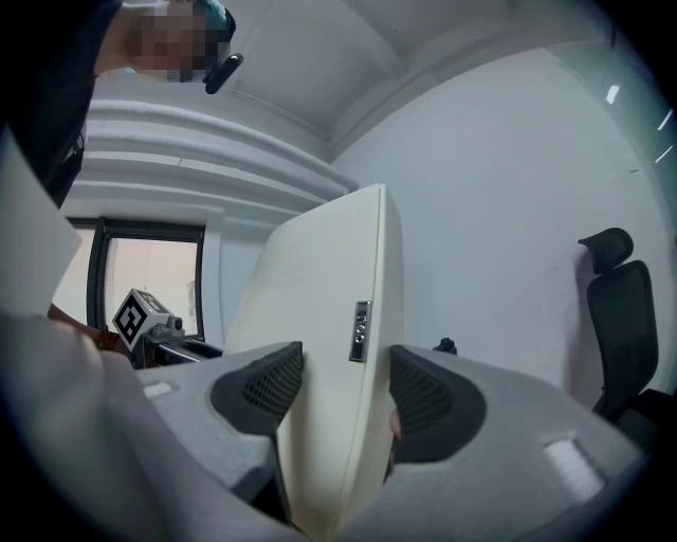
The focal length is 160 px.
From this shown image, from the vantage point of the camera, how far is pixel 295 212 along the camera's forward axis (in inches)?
60.05

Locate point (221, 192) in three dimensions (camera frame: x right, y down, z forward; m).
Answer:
(-0.950, -0.594, 1.024)

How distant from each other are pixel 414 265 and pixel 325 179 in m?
1.099

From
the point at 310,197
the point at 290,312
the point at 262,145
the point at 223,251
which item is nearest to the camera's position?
the point at 290,312

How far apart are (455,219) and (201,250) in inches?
70.66

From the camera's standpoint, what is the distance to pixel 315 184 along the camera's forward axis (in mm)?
1301

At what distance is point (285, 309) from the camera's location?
128 mm

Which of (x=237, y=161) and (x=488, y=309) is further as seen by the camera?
(x=237, y=161)

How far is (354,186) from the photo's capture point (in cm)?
137.7

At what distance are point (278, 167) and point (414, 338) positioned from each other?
5.000 ft

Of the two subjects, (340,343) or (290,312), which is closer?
(340,343)

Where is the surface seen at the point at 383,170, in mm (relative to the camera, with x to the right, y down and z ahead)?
(344, -785, 1169)

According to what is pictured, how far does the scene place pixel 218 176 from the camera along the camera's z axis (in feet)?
3.009

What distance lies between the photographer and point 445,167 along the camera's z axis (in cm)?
81.8

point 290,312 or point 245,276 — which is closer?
point 290,312

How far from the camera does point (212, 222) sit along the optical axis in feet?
3.080

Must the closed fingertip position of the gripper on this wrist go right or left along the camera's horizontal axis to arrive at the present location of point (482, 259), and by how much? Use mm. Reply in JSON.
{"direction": "right", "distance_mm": 762}

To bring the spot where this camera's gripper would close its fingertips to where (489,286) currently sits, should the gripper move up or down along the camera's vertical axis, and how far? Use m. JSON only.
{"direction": "down", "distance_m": 0.049}

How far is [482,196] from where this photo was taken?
0.680 metres

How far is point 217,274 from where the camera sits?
897 mm

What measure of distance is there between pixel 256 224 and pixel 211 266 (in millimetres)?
504

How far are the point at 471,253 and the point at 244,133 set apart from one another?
57.08 inches

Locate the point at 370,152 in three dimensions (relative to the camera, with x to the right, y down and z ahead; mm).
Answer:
(269, -1044, 1269)

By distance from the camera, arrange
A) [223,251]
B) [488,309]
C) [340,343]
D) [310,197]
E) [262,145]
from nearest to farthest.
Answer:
[340,343], [488,309], [262,145], [223,251], [310,197]

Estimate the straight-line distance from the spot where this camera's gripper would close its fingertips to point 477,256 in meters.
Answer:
0.962

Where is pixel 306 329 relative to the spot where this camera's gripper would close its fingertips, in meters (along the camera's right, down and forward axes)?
(-0.019, -0.006, 0.006)

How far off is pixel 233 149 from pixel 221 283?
35.43 inches
